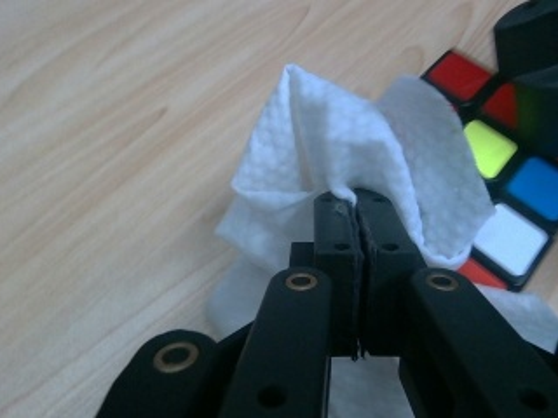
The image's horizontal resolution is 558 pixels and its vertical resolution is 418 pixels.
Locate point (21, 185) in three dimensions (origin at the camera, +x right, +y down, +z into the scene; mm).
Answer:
(-108, -10, 170)

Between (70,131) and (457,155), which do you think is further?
(70,131)

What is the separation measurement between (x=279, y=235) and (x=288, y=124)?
0.090ft

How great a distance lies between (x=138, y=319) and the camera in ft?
0.465

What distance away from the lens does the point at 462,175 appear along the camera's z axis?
84 millimetres

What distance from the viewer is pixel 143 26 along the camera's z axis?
8.21 inches

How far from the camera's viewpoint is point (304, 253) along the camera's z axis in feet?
0.280

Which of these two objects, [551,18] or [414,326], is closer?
[414,326]

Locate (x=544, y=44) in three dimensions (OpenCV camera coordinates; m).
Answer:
(0.076, -0.047, 0.101)

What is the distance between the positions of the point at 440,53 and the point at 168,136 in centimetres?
14.2

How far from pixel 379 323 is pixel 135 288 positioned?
10.4cm

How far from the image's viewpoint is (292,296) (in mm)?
66

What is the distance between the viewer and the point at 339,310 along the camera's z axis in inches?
2.96

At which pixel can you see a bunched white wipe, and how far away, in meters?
(337,148), 0.084 meters

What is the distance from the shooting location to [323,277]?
69 millimetres

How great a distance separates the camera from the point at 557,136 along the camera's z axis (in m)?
0.086

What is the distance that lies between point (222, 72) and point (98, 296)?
11.7cm

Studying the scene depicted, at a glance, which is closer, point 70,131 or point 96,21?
point 70,131
